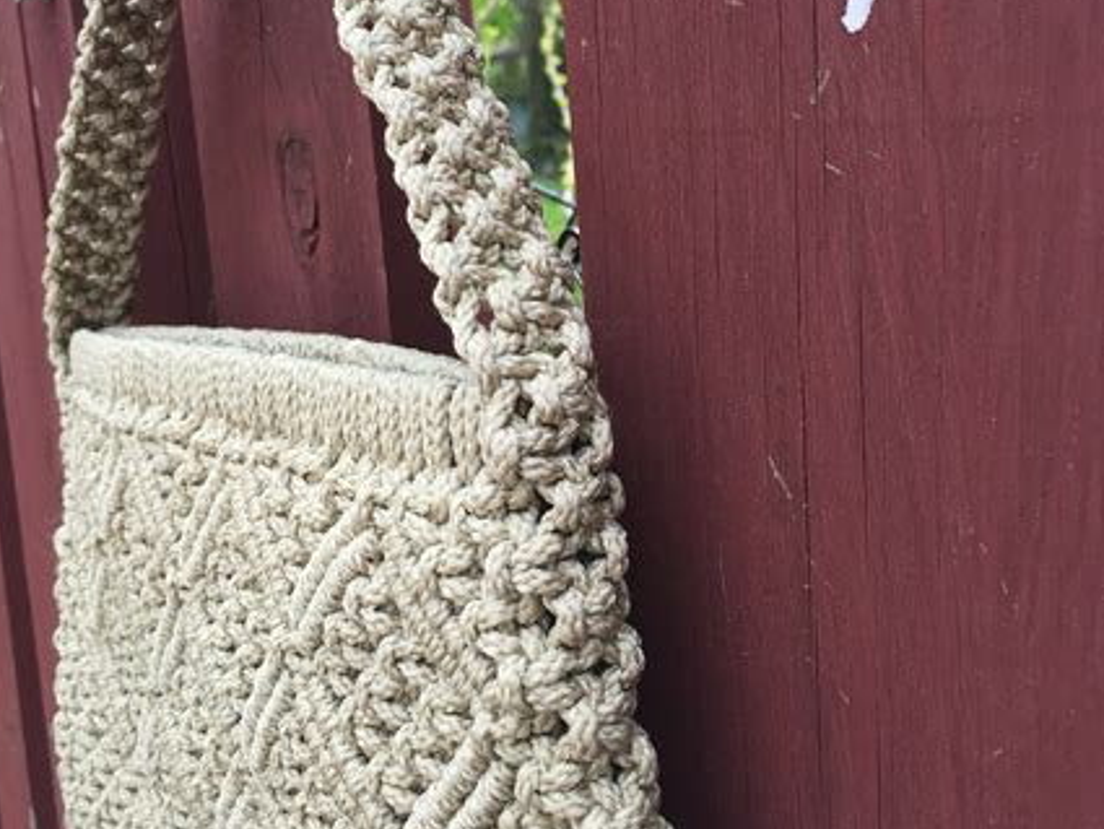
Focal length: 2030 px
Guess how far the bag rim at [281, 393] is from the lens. roughly 0.806 m
